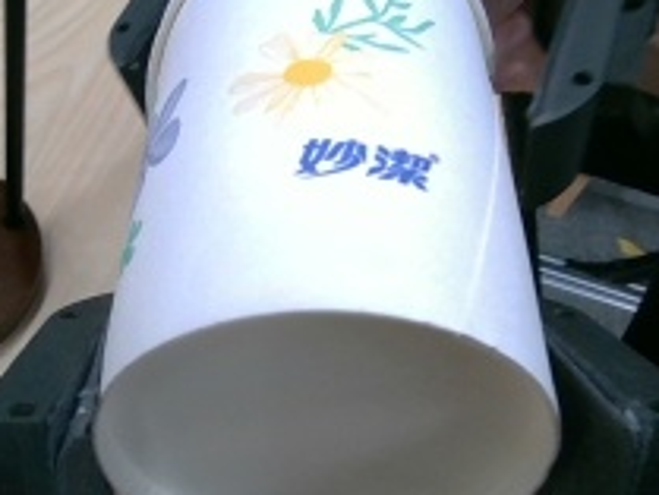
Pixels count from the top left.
<question>Estimate how far from the lens the surface at (197, 17) is.</question>
<answer>Around 9.5 cm</answer>
<question>Estimate how far from the lens the surface at (449, 408) is.</question>
<answer>Around 6.8 cm</answer>
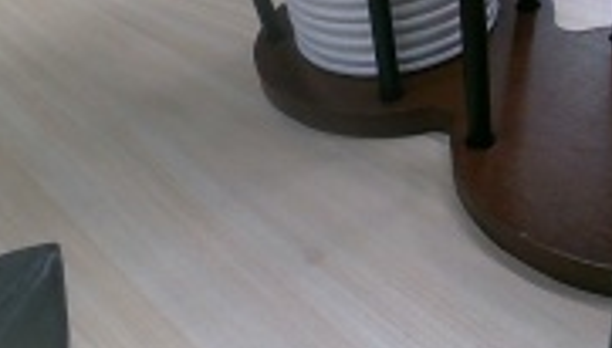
<question>Estimate how far from the lens the surface at (373, 221) is.</question>
<answer>Around 21.3 cm</answer>
<question>Estimate how far from the lens the surface at (201, 244) is.</question>
<answer>Around 22.0 cm</answer>
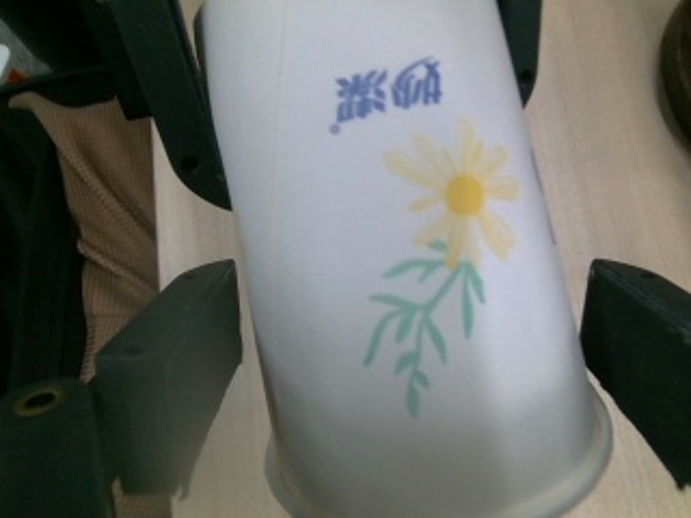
<question>Estimate how far from the lens the surface at (506, 191) is.</question>
<answer>Around 6.6 cm</answer>
<question>Estimate how far from the lens the surface at (324, 227) is.</question>
<answer>Around 6.8 cm</answer>
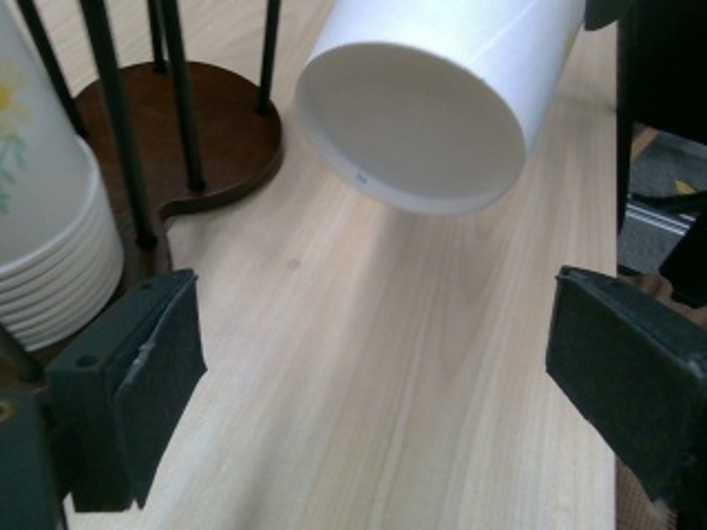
<question>Estimate how far from the lens the surface at (250, 504) is.</question>
<answer>Around 15.6 cm</answer>
<question>Estimate how far from the lens the surface at (672, 113) is.</question>
<answer>Around 128.3 cm</answer>
